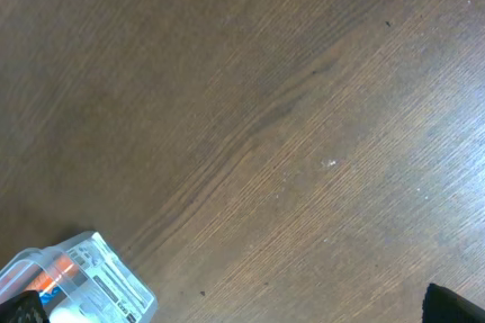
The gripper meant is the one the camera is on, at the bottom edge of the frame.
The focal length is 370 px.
Query: From where this photo was taken, how far away is the container located at 101,304?
Result: 31.8 cm.
Query: How far must the arm move sideways so the gripper is aligned with the container located at 101,304?
Result: Just about 10.4 cm to the left.
